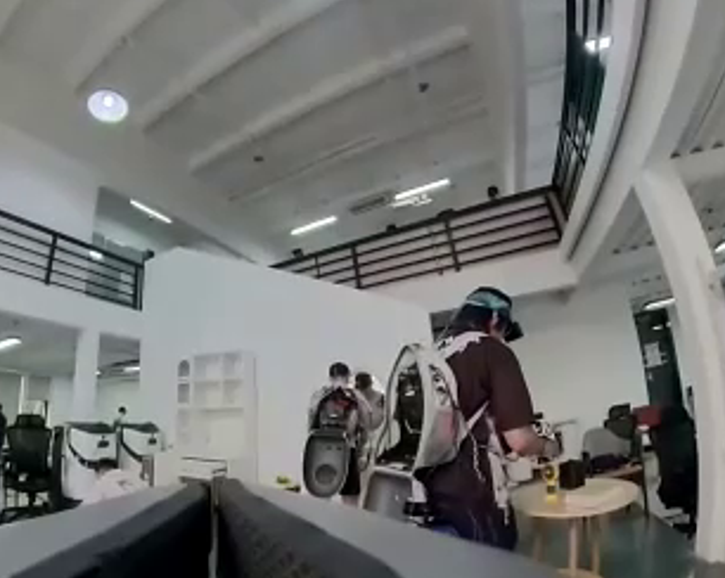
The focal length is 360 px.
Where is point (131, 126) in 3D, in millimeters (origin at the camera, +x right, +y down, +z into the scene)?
(-4624, -3642, 6172)

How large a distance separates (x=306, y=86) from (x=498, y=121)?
169.44 inches

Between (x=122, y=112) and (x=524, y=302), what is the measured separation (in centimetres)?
738.0

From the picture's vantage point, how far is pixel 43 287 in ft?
12.419

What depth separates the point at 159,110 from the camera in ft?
19.870

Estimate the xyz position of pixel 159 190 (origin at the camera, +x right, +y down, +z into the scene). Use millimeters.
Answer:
(-4269, -2265, 6835)

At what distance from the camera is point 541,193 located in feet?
20.670

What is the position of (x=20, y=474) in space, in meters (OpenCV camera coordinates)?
(-3.718, 2.257, 2.523)

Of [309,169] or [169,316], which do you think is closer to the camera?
[169,316]

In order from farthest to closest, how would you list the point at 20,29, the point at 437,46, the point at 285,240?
1. the point at 285,240
2. the point at 437,46
3. the point at 20,29

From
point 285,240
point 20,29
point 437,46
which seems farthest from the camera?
point 285,240

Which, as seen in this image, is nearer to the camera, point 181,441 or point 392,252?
point 181,441

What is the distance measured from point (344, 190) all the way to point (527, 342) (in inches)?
231.65

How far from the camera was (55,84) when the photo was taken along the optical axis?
4.454 m

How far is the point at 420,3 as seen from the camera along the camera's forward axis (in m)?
5.748

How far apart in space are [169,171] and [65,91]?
9.602ft

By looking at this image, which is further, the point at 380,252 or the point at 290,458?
the point at 380,252

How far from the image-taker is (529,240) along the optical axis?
6.151 metres

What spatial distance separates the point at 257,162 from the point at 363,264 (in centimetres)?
385.9

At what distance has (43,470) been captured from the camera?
2868 mm

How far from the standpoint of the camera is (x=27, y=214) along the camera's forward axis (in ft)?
12.447

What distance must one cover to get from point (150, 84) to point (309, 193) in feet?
16.422

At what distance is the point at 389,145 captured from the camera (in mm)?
8768
